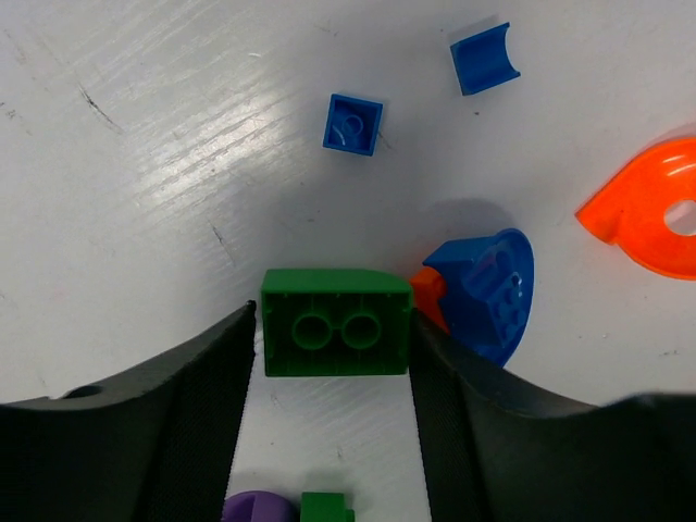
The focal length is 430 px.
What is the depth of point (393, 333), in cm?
14.0
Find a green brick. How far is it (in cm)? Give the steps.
Pixel: (332, 321)
Endpoints: (337, 270), (337, 375)
Apparent span = 375 − 270 = 105 px
Physical span ≈ 3.5 cm
Depth = focal length × physical span / apparent span = 430 × 3.5 / 105 = 14.3 cm
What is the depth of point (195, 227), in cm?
14.6
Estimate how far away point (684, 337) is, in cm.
17.3
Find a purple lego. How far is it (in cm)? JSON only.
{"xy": [250, 506], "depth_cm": 18.1}
